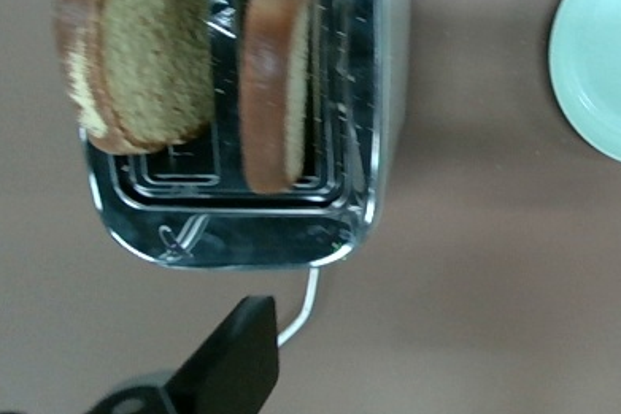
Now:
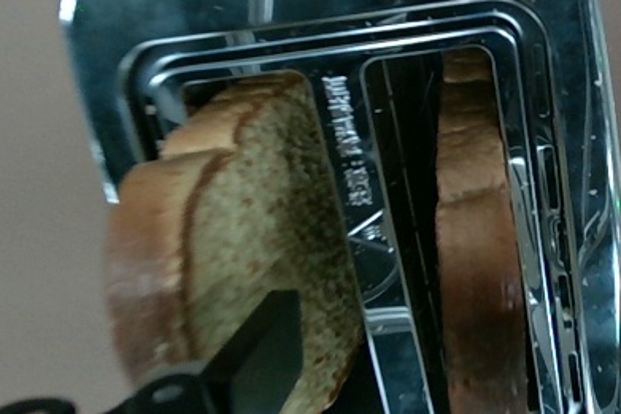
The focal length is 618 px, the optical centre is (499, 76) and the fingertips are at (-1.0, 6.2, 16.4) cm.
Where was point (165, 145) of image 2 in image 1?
out of view
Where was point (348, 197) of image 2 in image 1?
out of view
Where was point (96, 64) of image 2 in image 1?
out of view
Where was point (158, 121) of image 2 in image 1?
out of view
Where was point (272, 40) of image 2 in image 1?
out of view
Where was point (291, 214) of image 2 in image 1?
[175, 8]
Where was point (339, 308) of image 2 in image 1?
[198, 89]
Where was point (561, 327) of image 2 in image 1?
[337, 116]
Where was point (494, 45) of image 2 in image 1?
out of view
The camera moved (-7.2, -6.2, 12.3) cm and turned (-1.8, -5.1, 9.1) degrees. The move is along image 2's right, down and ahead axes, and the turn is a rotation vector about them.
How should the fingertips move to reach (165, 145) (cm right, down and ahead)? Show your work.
Same point in image 1: out of view, so can't triangulate
Depth by eye ≈ 16.0 cm
Right of the camera = (x - centre x) · depth / focal length = (165 - 499) · 16.0 / 618 = -8.6 cm
Down from the camera = (y - centre y) · depth / focal length = (145 - 76) · 16.0 / 618 = 1.8 cm
From the fingertips = (right, down, depth) - fingertips = (-8.6, 1.8, 16.0) - (-1.0, 6.2, 16.4) = (-7.6, -4.4, -0.4) cm
Between the fingers? no
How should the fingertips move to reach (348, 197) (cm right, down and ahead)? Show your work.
Same point in image 1: out of view, so can't triangulate
Depth by eye ≈ 18.0 cm
Right of the camera = (x - centre x) · depth / focal length = (348 - 499) · 18.0 / 618 = -4.4 cm
Down from the camera = (y - centre y) · depth / focal length = (197 - 76) · 18.0 / 618 = 3.5 cm
From the fingertips = (right, down, depth) - fingertips = (-4.4, 3.5, 18.0) - (-1.0, 6.2, 16.4) = (-3.4, -2.7, 1.6) cm
Between the fingers? no
